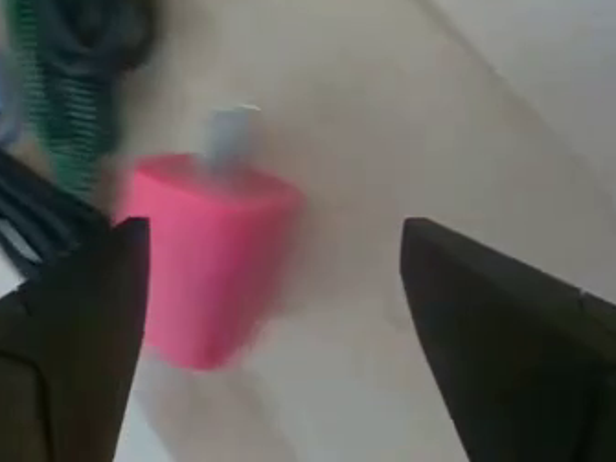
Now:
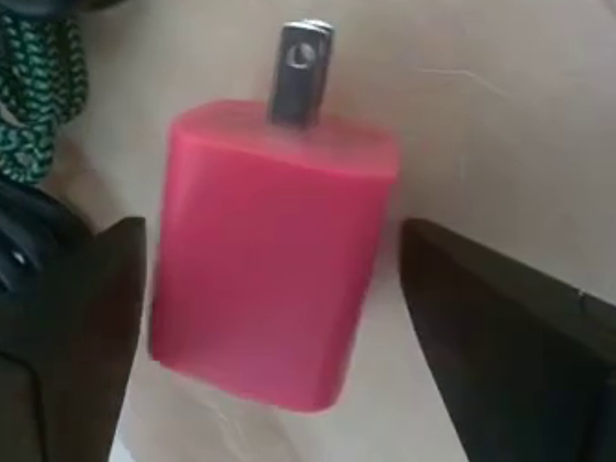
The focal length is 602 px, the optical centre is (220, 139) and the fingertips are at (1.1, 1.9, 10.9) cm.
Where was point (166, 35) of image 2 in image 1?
[176, 92]
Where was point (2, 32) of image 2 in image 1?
[63, 89]
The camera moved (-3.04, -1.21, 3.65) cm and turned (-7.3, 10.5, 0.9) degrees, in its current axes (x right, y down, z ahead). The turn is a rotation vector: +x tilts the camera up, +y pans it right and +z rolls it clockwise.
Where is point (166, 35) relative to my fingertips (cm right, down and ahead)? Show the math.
Same point in image 1: (176, 92)
Lens distortion: small
With the camera's turn undone = (176, 92) rotated by (7.3, -10.5, -0.9) degrees = (59, 12)
Parallax in x = 59 - 166 = -107 px
Pixels from centre = 59 - 220 = -161 px
Depth = (focal length · move right - pixels from centre · move ahead) / parallax = (602 · (-3.04) - (-161) · 3.65) / (-107) = (-1830.08 - (-587.65)) / (-107) = -1242.43 / (-107) = 11.6 cm
Right of the camera = (x - centre x) · depth / focal length = (166 - 220) · 11.6 / 602 = -1.0 cm
Down from the camera = (y - centre y) · depth / focal length = (35 - 139) · 11.6 / 602 = -2.0 cm
From the fingertips = (right, down, depth) - fingertips = (-1.0, -2.0, 11.6) - (1.1, 1.9, 10.9) = (-2.1, -3.9, 0.7) cm
Between the fingers? no
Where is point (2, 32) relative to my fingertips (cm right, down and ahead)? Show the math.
Same point in image 1: (63, 89)
Lens distortion: small
With the camera's turn undone = (63, 89) rotated by (7.3, -10.5, -0.9) degrees = (-68, 8)
Parallax in x = -68 - 2 = -70 px
Pixels from centre = -68 - 220 = -288 px
Depth = (focal length · move right - pixels from centre · move ahead) / parallax = (602 · (-3.04) - (-288) · 3.65) / (-70) = (-1830.08 - (-1051.2)) / (-70) = -778.88 / (-70) = 11.1 cm
Right of the camera = (x - centre x) · depth / focal length = (2 - 220) · 11.1 / 602 = -4.0 cm
Down from the camera = (y - centre y) · depth / focal length = (32 - 139) · 11.1 / 602 = -2.0 cm
From the fingertips = (right, down, depth) - fingertips = (-4.0, -2.0, 11.1) - (1.1, 1.9, 10.9) = (-5.1, -3.9, 0.2) cm
Between the fingers? no
